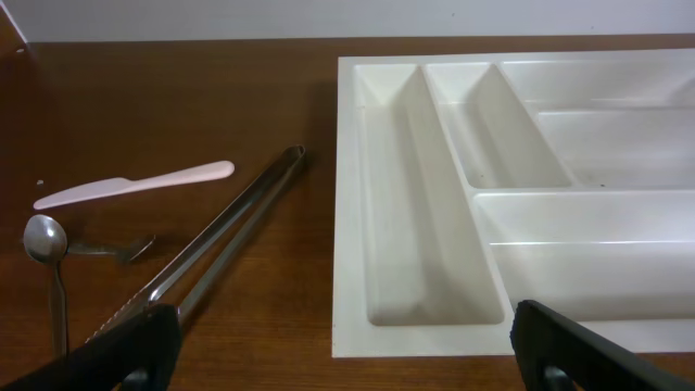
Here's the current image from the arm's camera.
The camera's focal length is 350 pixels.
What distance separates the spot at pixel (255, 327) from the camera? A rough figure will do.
23 centimeters
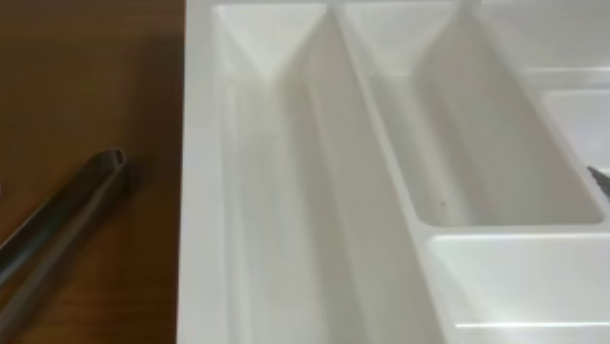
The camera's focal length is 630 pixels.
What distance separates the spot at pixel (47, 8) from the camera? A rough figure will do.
49 centimeters
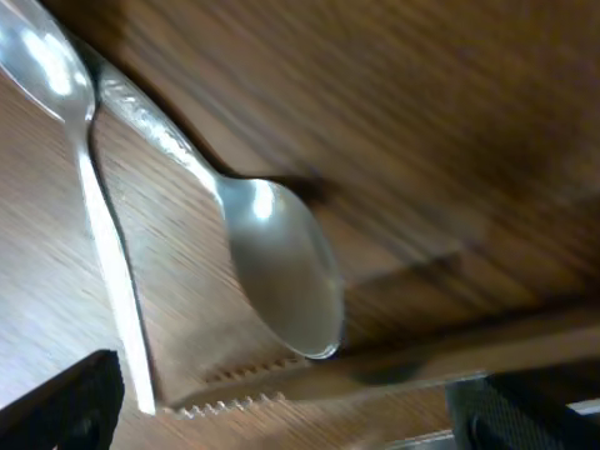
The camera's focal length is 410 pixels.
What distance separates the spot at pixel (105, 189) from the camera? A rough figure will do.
12 centimeters
